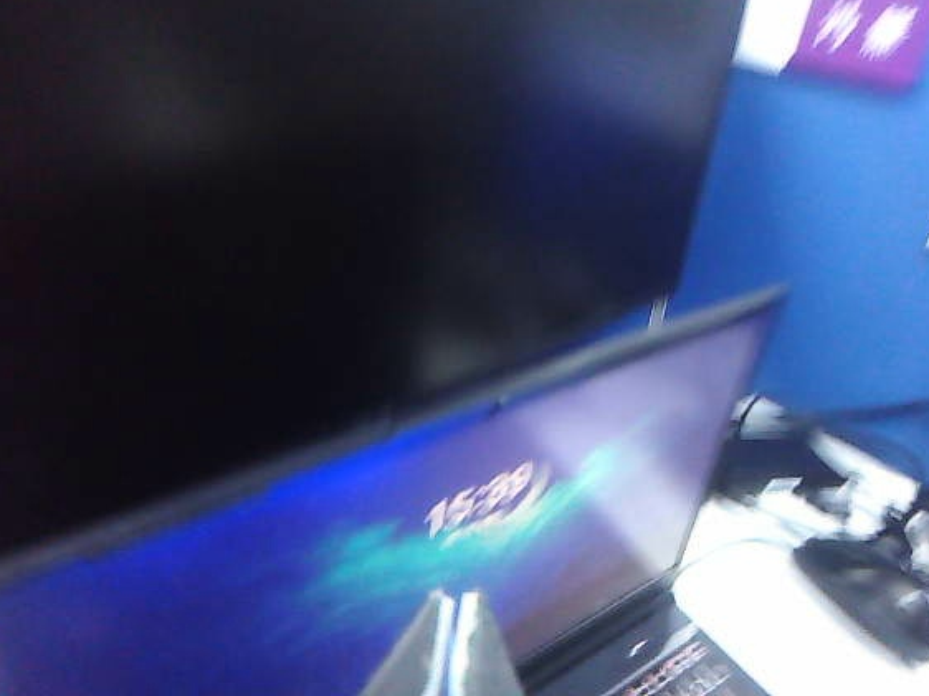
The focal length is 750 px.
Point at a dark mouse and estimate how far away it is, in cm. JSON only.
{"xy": [863, 581], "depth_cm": 51.6}
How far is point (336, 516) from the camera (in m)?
0.27
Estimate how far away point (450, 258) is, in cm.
43.1
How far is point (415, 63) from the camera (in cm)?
35.5
